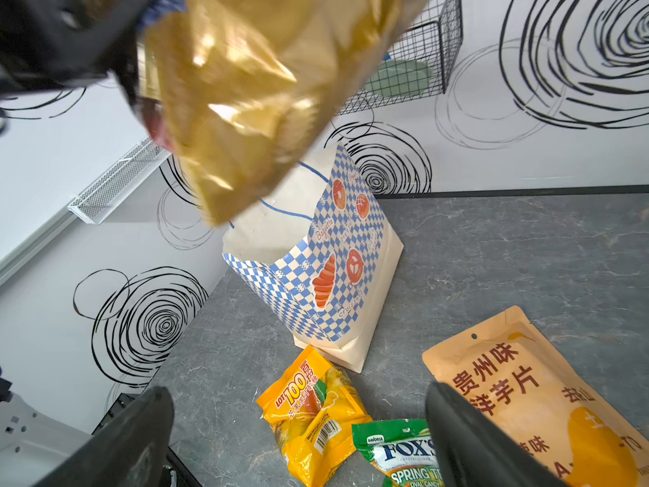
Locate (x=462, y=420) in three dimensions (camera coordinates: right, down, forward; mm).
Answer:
(37, 45, 78)

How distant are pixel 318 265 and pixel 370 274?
13.8 cm

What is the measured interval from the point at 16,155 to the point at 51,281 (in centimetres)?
25.3

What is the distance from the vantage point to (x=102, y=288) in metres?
0.624

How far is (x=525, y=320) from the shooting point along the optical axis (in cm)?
44.8

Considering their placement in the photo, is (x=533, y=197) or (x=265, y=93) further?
(x=533, y=197)

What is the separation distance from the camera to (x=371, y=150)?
741 millimetres

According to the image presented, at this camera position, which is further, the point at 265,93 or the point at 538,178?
the point at 538,178

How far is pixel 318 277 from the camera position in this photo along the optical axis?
378 mm

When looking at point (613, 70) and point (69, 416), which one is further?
point (69, 416)

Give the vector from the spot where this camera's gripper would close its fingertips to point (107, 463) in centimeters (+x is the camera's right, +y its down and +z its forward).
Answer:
(-4.1, -0.1, -3.4)

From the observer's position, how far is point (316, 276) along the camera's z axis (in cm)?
37.6

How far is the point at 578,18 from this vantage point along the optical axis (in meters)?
0.432

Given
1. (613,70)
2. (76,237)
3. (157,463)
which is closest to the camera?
(157,463)

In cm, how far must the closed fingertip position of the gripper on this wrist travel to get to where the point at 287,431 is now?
39.2

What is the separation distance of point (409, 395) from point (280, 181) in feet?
1.440

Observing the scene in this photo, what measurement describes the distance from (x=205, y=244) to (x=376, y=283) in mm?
593

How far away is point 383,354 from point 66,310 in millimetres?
700

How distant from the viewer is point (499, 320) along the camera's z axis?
0.444 meters

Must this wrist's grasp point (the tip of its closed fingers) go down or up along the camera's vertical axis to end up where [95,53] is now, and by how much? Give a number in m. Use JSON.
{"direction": "up", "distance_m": 0.144}

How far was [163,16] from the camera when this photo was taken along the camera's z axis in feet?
0.431

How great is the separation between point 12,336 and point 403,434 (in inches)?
29.88

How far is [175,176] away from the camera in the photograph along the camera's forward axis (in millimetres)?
757

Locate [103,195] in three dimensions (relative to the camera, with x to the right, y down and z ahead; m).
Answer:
(-0.507, -0.104, 0.575)

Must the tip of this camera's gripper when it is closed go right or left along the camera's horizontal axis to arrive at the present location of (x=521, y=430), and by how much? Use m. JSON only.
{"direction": "right", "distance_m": 0.245}

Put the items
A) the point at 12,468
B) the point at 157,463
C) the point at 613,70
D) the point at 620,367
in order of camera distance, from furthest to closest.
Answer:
the point at 613,70 → the point at 620,367 → the point at 12,468 → the point at 157,463

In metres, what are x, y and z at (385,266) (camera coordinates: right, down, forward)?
(0.114, 0.040, 0.535)
